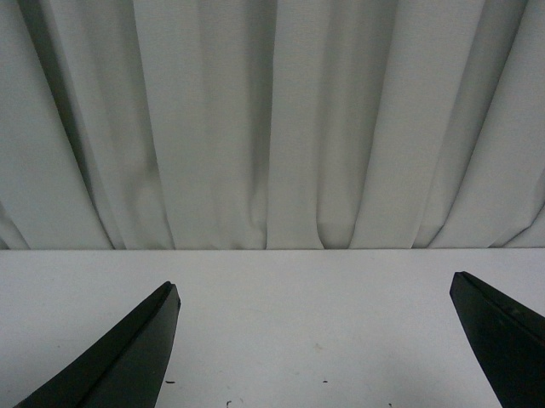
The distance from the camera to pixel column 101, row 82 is 37 centimetres.
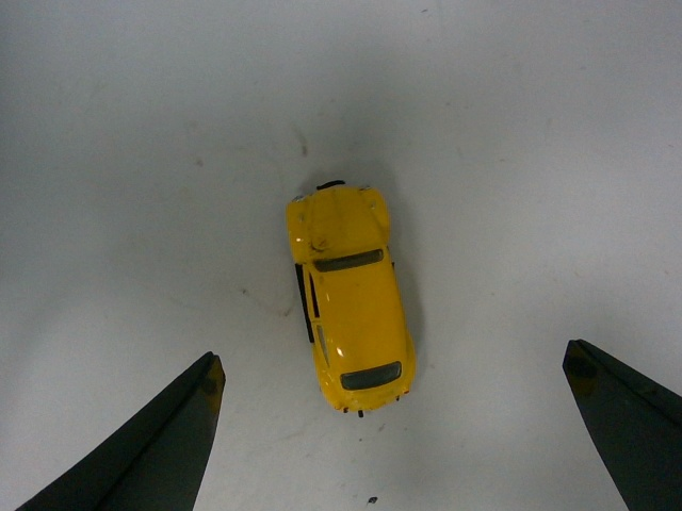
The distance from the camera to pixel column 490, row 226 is 23 centimetres.
